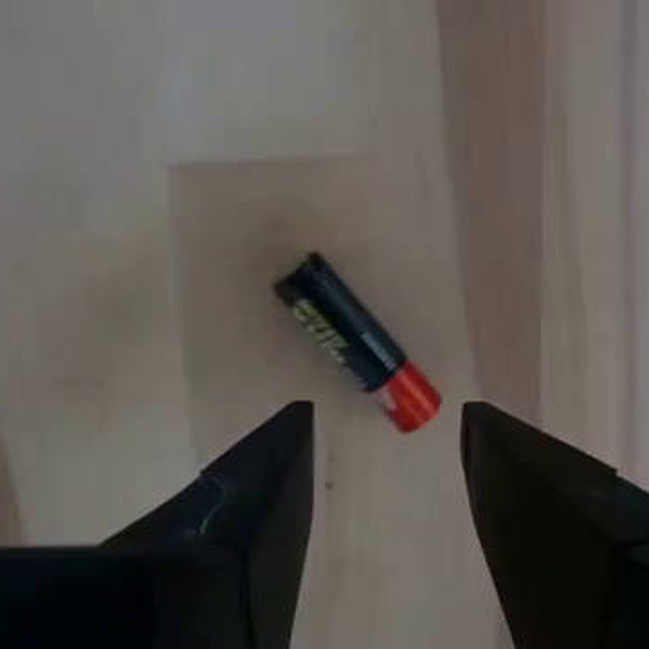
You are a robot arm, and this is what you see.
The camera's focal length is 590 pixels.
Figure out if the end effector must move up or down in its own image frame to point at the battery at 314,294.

Nudge it up.

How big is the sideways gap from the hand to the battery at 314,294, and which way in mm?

14mm to the left, roughly.

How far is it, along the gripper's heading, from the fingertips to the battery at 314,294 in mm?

Estimated 30mm.

